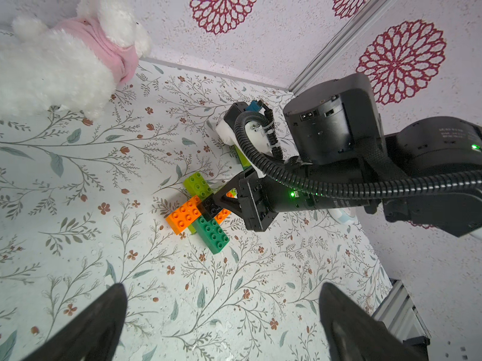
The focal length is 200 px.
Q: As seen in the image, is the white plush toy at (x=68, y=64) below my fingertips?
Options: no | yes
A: no
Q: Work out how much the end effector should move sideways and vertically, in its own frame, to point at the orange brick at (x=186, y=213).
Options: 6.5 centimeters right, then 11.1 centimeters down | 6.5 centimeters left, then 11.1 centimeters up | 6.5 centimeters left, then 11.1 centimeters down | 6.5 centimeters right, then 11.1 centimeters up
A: 6.5 centimeters left, then 11.1 centimeters down
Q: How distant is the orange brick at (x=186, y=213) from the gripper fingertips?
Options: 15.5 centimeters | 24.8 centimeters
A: 24.8 centimeters
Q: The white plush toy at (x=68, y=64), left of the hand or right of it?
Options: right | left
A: left
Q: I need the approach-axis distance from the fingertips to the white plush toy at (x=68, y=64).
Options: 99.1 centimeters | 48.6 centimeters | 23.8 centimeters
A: 23.8 centimeters
